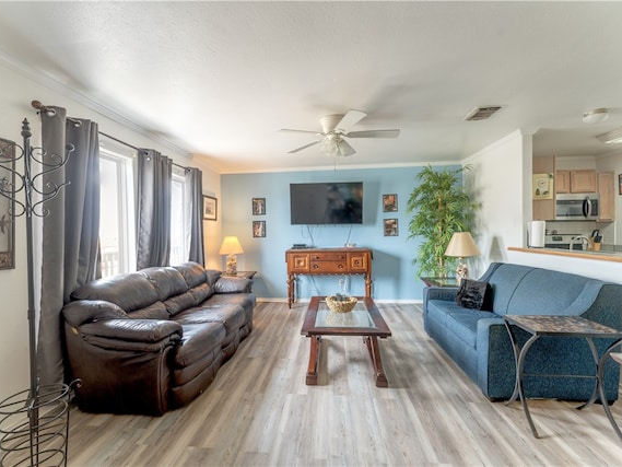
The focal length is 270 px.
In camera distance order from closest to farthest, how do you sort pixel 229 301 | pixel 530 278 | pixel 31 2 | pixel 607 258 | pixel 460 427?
pixel 31 2 < pixel 460 427 < pixel 607 258 < pixel 530 278 < pixel 229 301

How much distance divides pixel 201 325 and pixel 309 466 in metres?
1.41

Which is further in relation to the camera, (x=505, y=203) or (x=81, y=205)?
(x=505, y=203)

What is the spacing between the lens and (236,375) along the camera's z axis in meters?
2.46

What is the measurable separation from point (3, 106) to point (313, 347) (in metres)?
2.84

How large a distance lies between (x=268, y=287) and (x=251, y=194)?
1767mm

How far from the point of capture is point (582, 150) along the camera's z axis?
4077 mm

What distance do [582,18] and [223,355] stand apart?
344 cm

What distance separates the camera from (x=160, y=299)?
271 cm

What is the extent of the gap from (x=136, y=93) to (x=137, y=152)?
3.03 feet

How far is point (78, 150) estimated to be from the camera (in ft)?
6.99

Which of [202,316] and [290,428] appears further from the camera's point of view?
[202,316]

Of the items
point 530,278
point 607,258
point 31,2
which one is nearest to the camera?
point 31,2

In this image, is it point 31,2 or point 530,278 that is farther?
point 530,278

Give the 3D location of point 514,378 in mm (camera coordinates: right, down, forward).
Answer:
(1502, 1076, 2041)

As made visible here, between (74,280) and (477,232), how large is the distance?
16.4ft

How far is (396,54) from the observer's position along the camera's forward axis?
1.75m

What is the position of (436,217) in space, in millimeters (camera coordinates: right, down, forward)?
(1939, -253, 4249)

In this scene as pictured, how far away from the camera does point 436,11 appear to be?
141cm

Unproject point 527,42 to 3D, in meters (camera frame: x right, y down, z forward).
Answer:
(1.30, -1.15, 1.66)

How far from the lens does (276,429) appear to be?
1.79m

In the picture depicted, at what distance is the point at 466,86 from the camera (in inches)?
86.5

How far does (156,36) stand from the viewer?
156 centimetres
